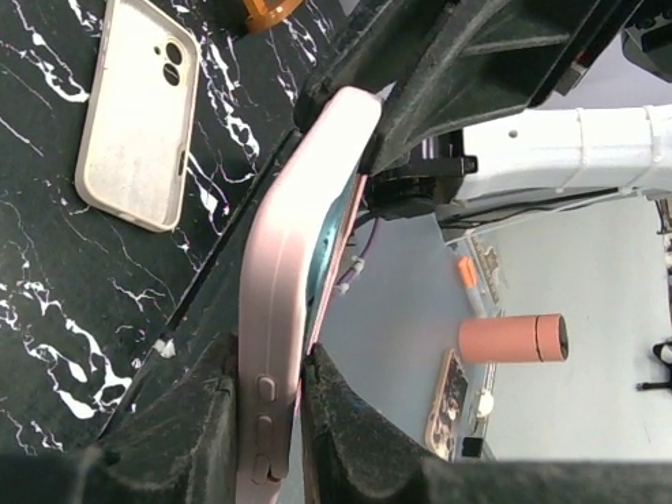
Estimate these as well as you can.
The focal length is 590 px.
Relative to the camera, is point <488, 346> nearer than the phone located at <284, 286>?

no

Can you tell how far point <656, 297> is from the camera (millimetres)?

~2524 millimetres

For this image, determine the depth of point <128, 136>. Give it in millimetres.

~367 millimetres

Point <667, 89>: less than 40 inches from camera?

yes

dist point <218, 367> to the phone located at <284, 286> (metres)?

~0.027 metres

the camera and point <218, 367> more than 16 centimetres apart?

no

